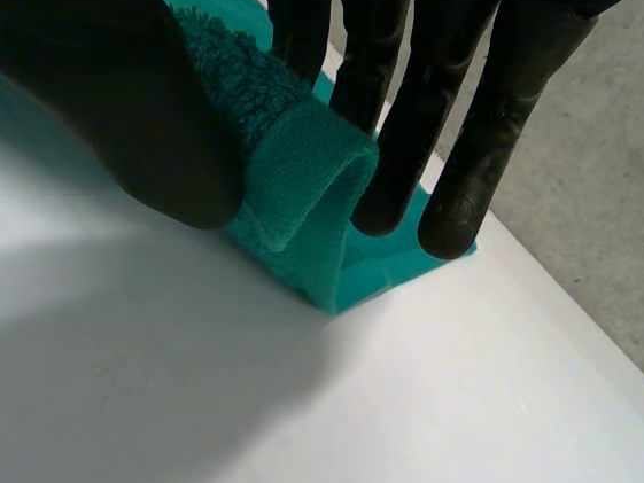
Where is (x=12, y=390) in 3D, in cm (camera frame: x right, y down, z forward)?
(-7.4, 3.6, 10.4)

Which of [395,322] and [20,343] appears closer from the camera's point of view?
[20,343]

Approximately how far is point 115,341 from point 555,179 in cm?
56.6

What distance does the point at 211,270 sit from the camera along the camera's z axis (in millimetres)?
176

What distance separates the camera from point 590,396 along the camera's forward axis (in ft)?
1.15

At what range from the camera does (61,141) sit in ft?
0.57

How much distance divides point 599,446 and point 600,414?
0.157 ft

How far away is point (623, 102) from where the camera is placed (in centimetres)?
51.8

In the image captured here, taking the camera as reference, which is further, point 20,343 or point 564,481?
point 564,481

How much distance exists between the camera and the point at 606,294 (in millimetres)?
558

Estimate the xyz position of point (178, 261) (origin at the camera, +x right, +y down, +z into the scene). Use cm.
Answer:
(-5.4, 0.7, 16.8)

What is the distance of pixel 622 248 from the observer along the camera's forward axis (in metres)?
0.54

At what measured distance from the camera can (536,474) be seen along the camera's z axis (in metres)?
0.23

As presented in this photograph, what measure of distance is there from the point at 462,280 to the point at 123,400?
0.27 m

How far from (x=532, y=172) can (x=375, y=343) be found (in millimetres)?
455

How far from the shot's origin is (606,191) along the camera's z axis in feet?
1.77

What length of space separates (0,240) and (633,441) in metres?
0.43

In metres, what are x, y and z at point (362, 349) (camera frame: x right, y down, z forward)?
(0.018, 0.048, 0.202)

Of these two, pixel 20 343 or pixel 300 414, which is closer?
pixel 20 343

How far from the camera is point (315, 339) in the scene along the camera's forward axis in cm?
18.7

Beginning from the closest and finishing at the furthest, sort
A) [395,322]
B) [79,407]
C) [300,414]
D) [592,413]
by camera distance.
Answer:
[79,407] → [300,414] → [395,322] → [592,413]

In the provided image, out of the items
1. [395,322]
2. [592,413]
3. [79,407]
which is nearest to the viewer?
[79,407]

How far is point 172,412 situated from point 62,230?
0.229 feet
